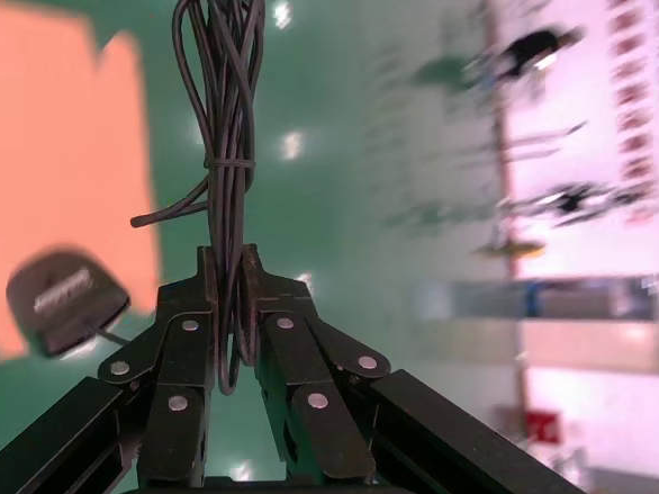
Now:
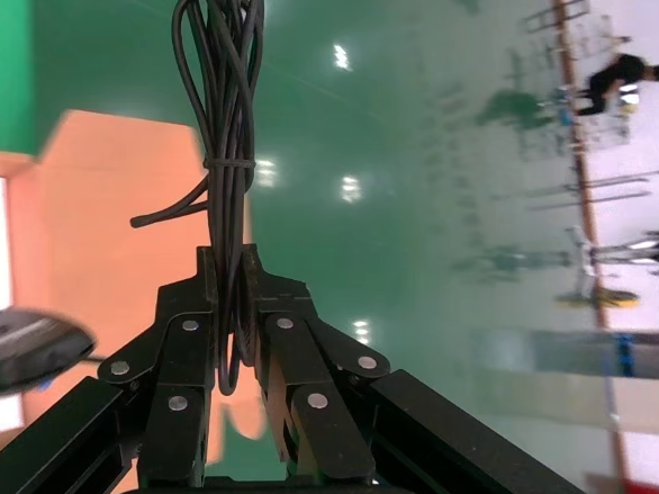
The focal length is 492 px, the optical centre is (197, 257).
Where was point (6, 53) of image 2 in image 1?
out of view
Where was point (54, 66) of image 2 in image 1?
out of view
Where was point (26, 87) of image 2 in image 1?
out of view
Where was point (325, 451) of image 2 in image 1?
on the gripper
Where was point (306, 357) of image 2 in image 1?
on the gripper
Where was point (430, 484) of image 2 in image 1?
on the gripper
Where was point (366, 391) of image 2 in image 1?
on the gripper
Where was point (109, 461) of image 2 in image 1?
on the gripper
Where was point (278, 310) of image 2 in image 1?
on the gripper
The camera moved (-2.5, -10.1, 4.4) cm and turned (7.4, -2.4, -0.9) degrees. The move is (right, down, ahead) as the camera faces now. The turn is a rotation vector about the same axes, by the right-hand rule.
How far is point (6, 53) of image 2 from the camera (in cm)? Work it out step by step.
In image 1: out of view, so can't triangulate
Estimated depth ≈ 43.8 cm
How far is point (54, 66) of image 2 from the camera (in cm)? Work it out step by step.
In image 1: out of view, so can't triangulate
Estimated depth ≈ 47.8 cm
